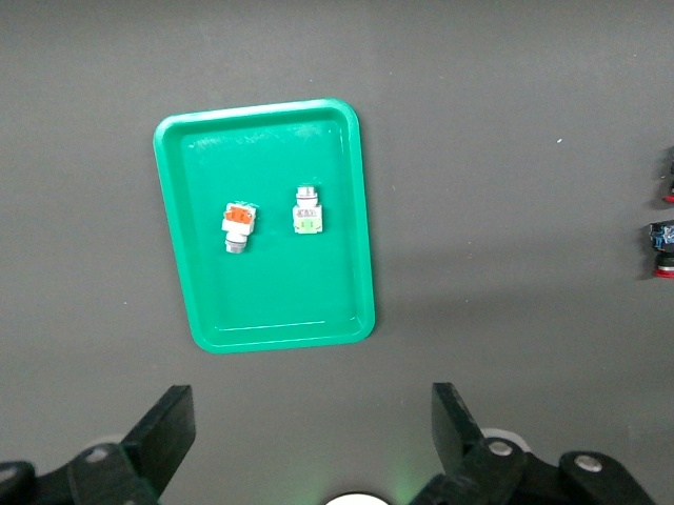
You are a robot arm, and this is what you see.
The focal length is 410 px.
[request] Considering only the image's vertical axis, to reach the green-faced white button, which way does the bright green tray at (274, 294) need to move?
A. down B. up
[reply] B. up
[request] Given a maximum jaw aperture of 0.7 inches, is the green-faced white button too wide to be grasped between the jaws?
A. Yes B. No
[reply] A. Yes
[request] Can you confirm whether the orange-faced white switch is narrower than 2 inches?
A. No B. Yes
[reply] B. Yes
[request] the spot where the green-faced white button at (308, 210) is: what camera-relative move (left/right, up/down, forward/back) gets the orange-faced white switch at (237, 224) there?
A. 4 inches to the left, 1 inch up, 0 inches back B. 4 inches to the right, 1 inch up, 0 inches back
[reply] B. 4 inches to the right, 1 inch up, 0 inches back
